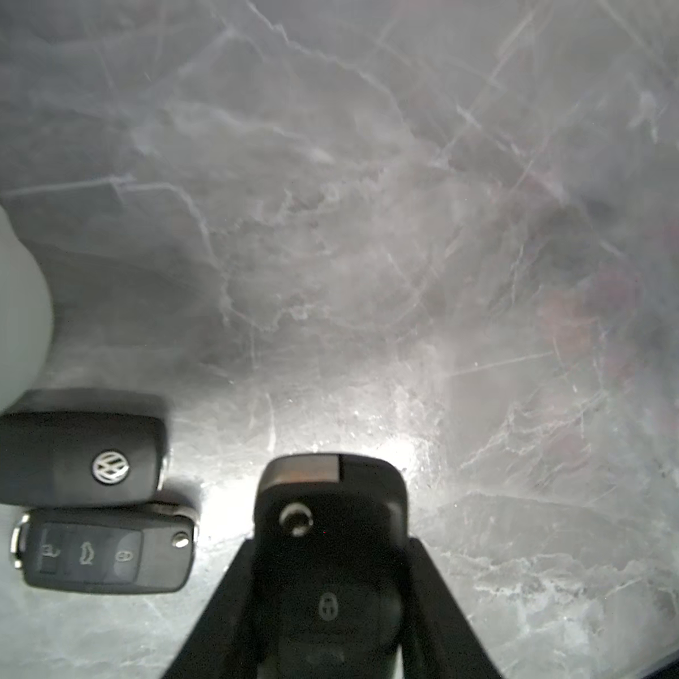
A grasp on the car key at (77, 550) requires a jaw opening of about 3.1 centimeters.
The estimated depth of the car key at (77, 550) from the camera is 14.7 centimeters.
